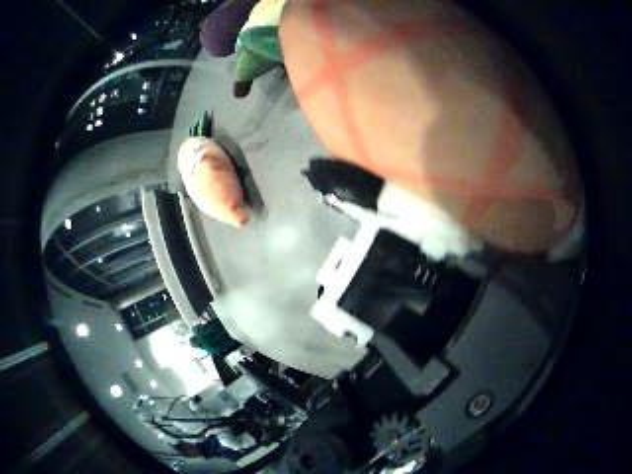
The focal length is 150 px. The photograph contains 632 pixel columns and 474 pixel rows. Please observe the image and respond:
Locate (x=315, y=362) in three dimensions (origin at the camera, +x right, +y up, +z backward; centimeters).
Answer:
(0.2, -19.3, -17.8)

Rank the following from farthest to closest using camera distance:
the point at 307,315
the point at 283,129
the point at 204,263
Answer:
the point at 204,263
the point at 307,315
the point at 283,129

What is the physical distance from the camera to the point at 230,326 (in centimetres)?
49.6

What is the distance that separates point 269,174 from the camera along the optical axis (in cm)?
12.3

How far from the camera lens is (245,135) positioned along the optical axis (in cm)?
12.8

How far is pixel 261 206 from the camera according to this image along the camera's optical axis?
0.14m

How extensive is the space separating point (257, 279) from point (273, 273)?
4.6 centimetres

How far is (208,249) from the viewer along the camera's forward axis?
0.32m

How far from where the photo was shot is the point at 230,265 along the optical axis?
9.63 inches

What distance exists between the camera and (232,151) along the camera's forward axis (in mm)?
152

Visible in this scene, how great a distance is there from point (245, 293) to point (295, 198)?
0.21 m

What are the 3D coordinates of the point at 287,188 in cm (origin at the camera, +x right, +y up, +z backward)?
(-2.1, 3.6, -11.5)

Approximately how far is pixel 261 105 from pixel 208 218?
9.26 inches

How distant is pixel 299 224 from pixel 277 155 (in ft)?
0.20

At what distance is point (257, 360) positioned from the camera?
41.5 cm

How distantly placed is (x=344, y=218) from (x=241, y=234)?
14.3 centimetres

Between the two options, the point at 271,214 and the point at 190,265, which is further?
the point at 190,265

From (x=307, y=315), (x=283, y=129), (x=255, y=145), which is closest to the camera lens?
(x=283, y=129)

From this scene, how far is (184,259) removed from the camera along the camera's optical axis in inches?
10.92

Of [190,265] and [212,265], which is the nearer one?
[190,265]

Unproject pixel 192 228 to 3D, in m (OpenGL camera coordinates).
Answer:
(-0.315, 0.015, -0.318)

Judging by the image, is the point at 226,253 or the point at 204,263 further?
the point at 204,263

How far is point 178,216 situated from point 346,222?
0.40 meters
